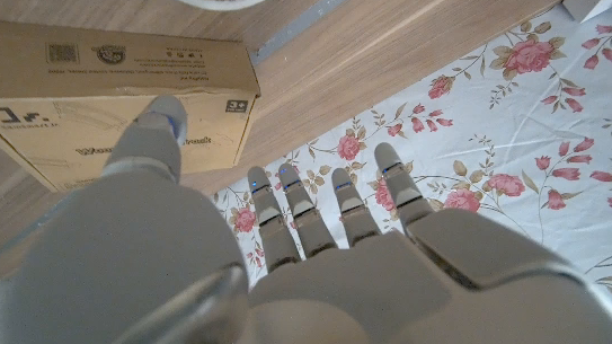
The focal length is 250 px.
[request] How far does the surface at [451, 44] sit from the surface at [225, 142]?
[reply] I'd say 37.5 centimetres.
[request] How far does the surface at [320, 64] sit from the surface at [555, 25]?
[reply] I'd say 38.1 centimetres.
[request] How far does the surface at [253, 21] sit from the surface at [73, 126]?
[reply] I'd say 17.9 centimetres.
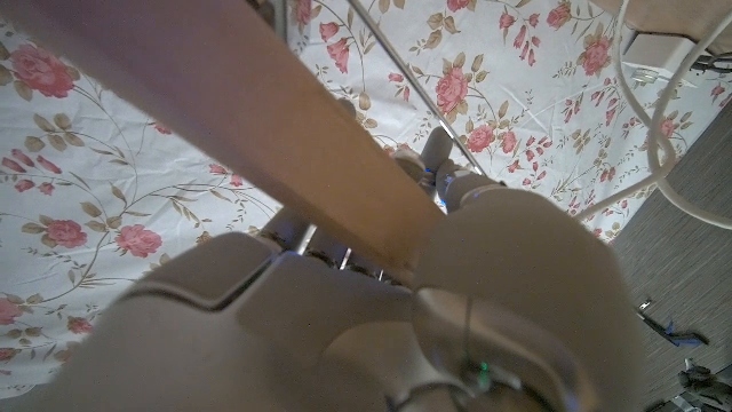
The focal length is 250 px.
[request] How far does the surface at [582, 110] sit from the surface at [565, 84]?
[reply] I'd say 8.5 centimetres.
[request] How far does the surface at [647, 316] sit from the surface at [361, 38]?
[reply] I'd say 196.7 centimetres.
[request] How far does the surface at [358, 95] sit from the surface at [70, 110]?
[reply] I'd say 35.2 centimetres.
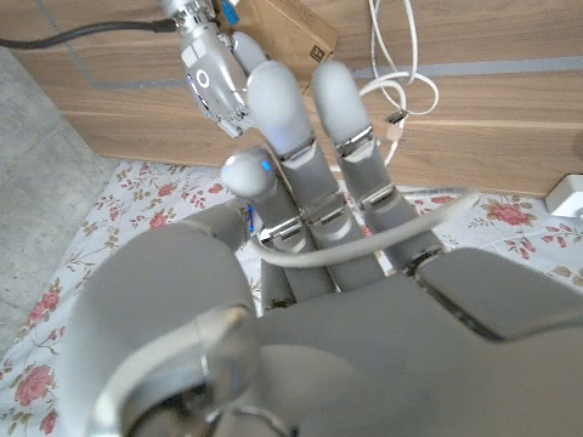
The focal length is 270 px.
[request] How far does the surface at [507, 138] sit from the surface at [533, 49]?
[reply] I'd say 15.5 centimetres.
[request] How far does the surface at [164, 85] sit from the surface at [394, 24]?
[reply] I'd say 50.2 centimetres.
[request] How far does the surface at [271, 18] sit from the surface at [32, 54]?
[reply] I'd say 68.2 centimetres.
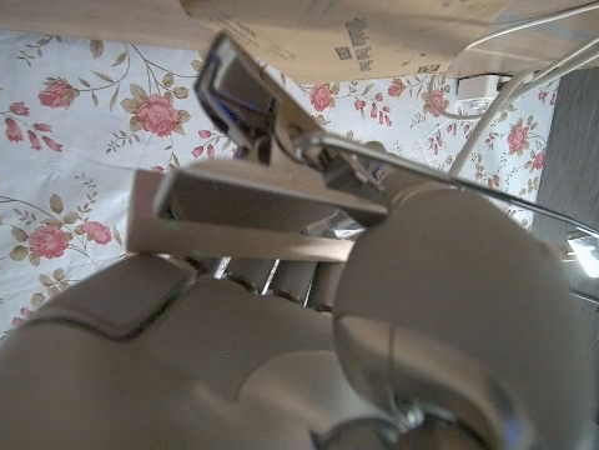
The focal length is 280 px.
[request] How far does the surface at [90, 165] sit from the surface at [585, 86]?
[reply] I'd say 205.8 centimetres.
[request] How far does the surface at [74, 175] sit from the surface at [147, 90]?
[reply] I'd say 16.0 centimetres.
[request] How far does the surface at [31, 300] sit from the surface at [34, 166]?
[reply] I'd say 19.4 centimetres.
